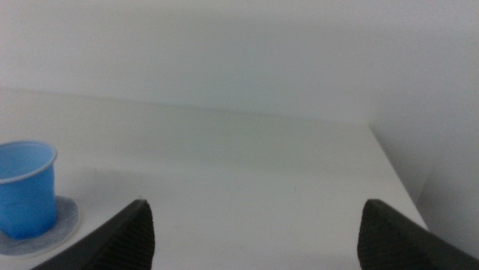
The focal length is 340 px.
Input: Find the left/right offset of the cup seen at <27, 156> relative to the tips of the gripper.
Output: Left: 21.8 centimetres.
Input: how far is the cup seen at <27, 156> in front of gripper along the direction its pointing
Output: 20.7 centimetres.
